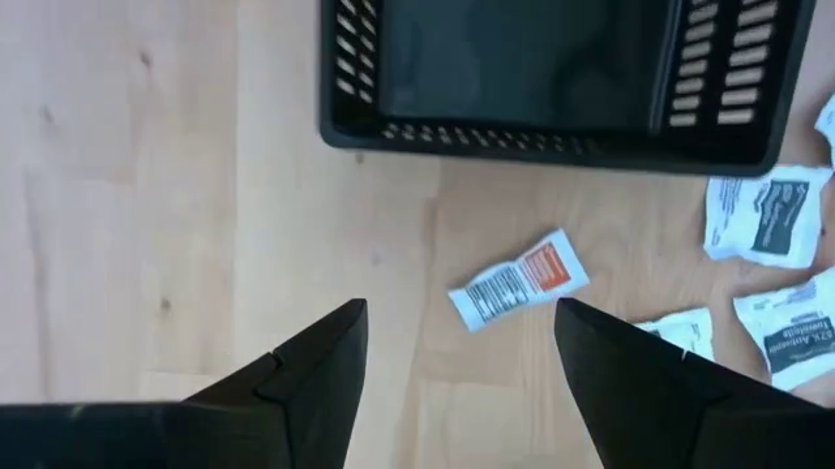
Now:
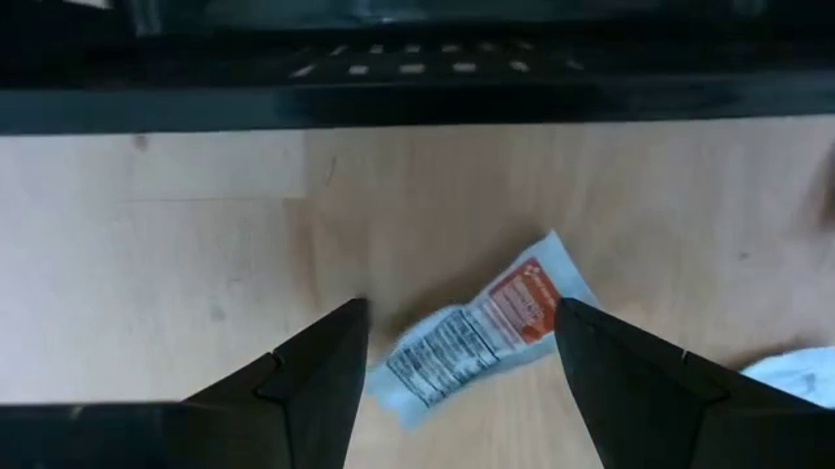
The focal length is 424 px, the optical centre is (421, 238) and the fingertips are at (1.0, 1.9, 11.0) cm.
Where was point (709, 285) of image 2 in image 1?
[641, 268]
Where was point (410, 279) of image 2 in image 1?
[482, 246]
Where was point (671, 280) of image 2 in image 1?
[621, 262]
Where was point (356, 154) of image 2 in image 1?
[466, 178]
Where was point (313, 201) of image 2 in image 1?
[441, 200]
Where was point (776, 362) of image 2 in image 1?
[678, 316]
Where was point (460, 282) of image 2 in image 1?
[509, 250]
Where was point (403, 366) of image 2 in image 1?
[475, 293]
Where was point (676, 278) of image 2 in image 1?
[624, 261]
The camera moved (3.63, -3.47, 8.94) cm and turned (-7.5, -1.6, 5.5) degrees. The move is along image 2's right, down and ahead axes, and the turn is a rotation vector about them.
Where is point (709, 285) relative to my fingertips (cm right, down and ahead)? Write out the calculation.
Same point in image 1: (641, 268)
Lens distortion: small
Without the rotation = (641, 268) rotated by (7.5, 1.6, -5.5) degrees = (656, 190)
Disparity in y = 190 - 285 = -95 px
Pixels from centre = 190 - 238 = -48 px
Depth = (focal length × move down - pixels from centre × move ahead) / disparity = (424 × (-3.47) - (-48) × 8.94) / (-95) = (-1471.28 - (-429.12)) / (-95) = -1042.16 / (-95) = 11.0 cm
Right of the camera = (x - centre x) × depth / focal length = (709 - 421) × 11.0 / 424 = 7.5 cm
Down from the camera = (y - centre y) × depth / focal length = (285 - 238) × 11.0 / 424 = 1.2 cm
Offset = (right, down, depth) - fingertips = (7.5, 1.2, 11.0) - (1.0, 1.9, 11.0) = (6.5, -0.7, 0.0) cm
Would the fingertips close on that exact spot? no
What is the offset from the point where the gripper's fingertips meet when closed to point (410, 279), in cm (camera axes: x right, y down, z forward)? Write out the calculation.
Same point in image 1: (482, 246)
Lens distortion: small
Without the rotation = (482, 246) rotated by (7.5, 1.6, -5.5) degrees = (492, 184)
Disparity in y = 184 - 279 = -95 px
Pixels from centre = 184 - 238 = -54 px
Depth = (focal length × move down - pixels from centre × move ahead) / disparity = (424 × (-3.47) - (-54) × 8.94) / (-95) = (-1471.28 - (-482.76)) / (-95) = -988.52 / (-95) = 10.4 cm
Right of the camera = (x - centre x) × depth / focal length = (410 - 421) × 10.4 / 424 = -0.3 cm
Down from the camera = (y - centre y) × depth / focal length = (279 - 238) × 10.4 / 424 = 1.0 cm
Offset = (right, down, depth) - fingertips = (-0.3, 1.0, 10.4) - (1.0, 1.9, 11.0) = (-1.3, -0.9, -0.6) cm
Would the fingertips close on that exact spot? maybe
